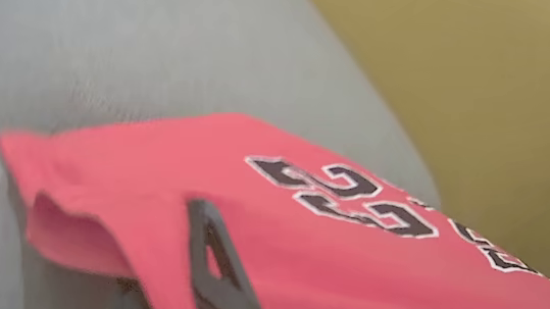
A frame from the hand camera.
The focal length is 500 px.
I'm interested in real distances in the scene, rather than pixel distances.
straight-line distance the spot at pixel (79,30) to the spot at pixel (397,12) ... 0.65 m
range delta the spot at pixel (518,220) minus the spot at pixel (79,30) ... 0.30 m
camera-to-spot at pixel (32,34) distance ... 0.43 m
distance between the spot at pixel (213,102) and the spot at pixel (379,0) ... 0.63 m
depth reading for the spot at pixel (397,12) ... 0.94 m
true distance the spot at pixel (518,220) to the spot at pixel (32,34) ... 0.64 m
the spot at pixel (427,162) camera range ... 0.81 m
